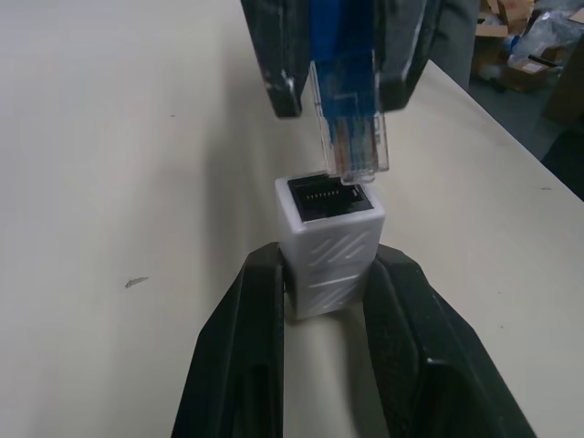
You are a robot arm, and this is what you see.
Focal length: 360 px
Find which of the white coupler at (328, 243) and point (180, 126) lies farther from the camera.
point (180, 126)
